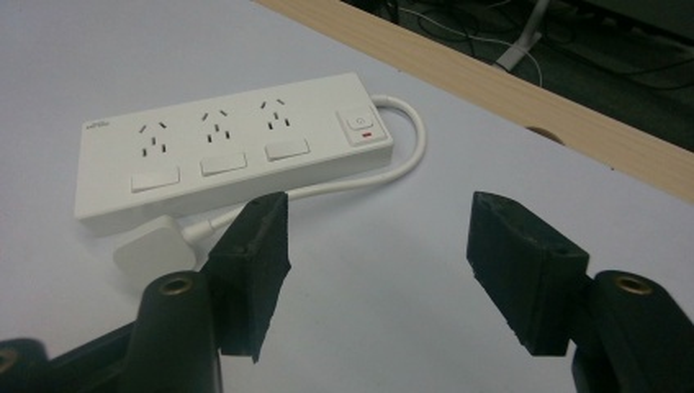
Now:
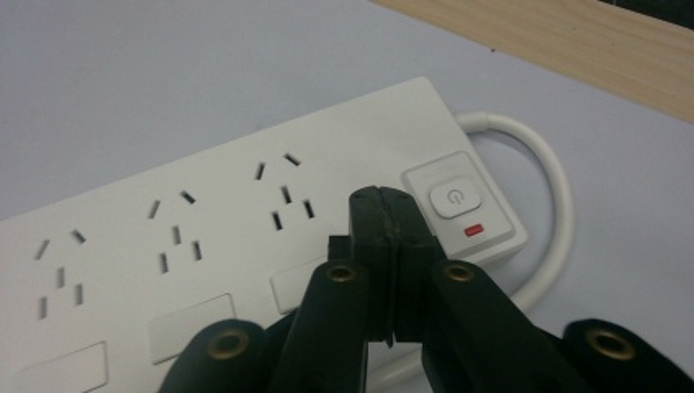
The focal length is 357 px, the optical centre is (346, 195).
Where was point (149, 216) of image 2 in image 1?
[202, 119]
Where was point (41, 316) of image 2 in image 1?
[144, 156]
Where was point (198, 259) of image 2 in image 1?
[228, 138]
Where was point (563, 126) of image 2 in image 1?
[429, 108]
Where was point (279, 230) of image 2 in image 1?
[271, 129]
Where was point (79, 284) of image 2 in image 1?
[163, 144]
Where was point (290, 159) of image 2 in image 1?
[279, 101]
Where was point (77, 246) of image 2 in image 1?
[162, 129]
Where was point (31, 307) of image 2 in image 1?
[138, 151]
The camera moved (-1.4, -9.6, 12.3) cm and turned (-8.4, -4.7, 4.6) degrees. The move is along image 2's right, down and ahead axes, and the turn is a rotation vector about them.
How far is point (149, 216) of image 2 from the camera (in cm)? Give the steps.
In image 1: (202, 119)
Lens distortion: small
With the camera's turn undone = (202, 119) rotated by (8.4, 4.7, -4.6) degrees = (222, 76)
Disparity in y = 76 - 216 = -140 px
Pixels from centre = 76 - 195 = -119 px
Depth = (focal length · move down - pixels from centre · move ahead) / disparity = (357 · (-9.6) - (-119) · 12.3) / (-140) = (-3427.2 - (-1463.7)) / (-140) = -1963.5 / (-140) = 14.0 cm
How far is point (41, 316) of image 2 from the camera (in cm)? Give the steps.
In image 1: (144, 156)
Lens distortion: small
With the camera's turn undone = (144, 156) rotated by (8.4, 4.7, -4.6) degrees = (172, 120)
Disparity in y = 120 - 316 = -196 px
Pixels from centre = 120 - 195 = -75 px
Depth = (focal length · move down - pixels from centre · move ahead) / disparity = (357 · (-9.6) - (-75) · 12.3) / (-196) = (-3427.2 - (-922.5)) / (-196) = -2504.7 / (-196) = 12.8 cm
